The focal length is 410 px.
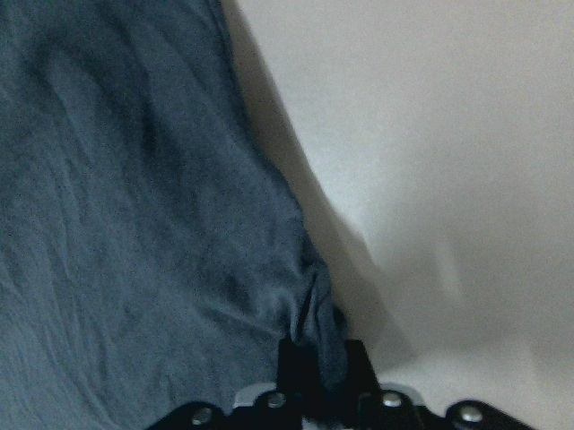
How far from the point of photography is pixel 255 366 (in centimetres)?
16.5

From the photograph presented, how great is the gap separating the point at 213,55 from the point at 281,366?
0.110 m

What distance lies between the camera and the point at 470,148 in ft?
0.448

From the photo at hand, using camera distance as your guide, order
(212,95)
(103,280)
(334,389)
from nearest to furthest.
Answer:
1. (334,389)
2. (212,95)
3. (103,280)

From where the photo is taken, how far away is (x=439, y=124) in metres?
0.138

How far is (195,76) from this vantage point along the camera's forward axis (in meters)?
0.150

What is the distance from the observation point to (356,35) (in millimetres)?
139

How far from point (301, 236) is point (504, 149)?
2.88 inches

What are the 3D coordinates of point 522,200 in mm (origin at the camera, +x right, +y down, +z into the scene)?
(77, -4, 135)

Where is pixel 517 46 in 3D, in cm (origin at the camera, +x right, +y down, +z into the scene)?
(7.0, -5.1, 12.6)

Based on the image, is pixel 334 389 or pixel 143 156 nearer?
pixel 334 389

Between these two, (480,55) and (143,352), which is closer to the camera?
(480,55)

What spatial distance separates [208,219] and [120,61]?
0.068 metres

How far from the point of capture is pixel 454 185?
0.461 feet

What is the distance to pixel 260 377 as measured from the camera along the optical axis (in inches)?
6.49

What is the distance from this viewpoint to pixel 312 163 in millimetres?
153

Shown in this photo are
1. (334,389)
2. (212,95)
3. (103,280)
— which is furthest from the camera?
(103,280)

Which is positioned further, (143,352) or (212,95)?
(143,352)

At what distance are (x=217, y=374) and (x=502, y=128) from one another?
0.141 m

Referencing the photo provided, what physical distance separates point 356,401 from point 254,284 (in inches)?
2.36

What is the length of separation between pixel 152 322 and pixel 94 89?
97 mm

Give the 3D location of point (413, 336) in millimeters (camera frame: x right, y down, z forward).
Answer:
(47, 46, 155)

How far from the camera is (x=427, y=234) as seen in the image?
0.146m
